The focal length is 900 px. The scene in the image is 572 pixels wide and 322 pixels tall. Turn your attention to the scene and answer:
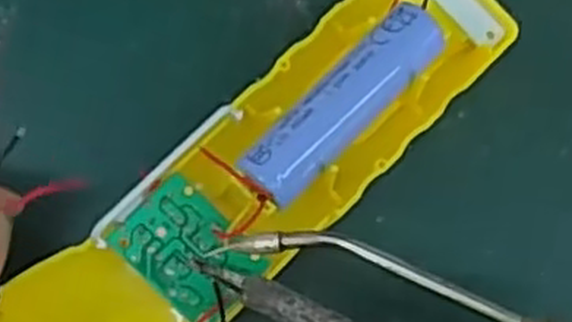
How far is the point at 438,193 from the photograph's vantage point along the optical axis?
0.268 metres

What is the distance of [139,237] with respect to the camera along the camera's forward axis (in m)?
0.232

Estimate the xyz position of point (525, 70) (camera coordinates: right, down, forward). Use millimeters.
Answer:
(74, -28, 275)

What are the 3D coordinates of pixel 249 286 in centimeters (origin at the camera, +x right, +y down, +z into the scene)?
(-0.8, 2.9, 20.9)

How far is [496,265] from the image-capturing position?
0.872ft

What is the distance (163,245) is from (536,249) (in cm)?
11.3

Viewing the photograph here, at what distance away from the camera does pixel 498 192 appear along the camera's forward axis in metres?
0.270

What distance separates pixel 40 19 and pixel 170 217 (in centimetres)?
7.2

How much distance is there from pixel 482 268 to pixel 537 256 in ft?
0.059

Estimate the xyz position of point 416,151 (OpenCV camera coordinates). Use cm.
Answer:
(3.9, -0.3, 26.9)

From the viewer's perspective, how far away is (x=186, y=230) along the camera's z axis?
0.769ft

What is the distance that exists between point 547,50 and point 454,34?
0.034 meters

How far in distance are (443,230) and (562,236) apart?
0.037 m

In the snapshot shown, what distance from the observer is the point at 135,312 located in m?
0.253

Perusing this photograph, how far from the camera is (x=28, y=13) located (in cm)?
26.1

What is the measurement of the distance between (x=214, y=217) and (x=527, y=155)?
0.330ft

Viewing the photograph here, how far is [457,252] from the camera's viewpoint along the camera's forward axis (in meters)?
0.265

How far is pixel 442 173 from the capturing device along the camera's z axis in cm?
27.0
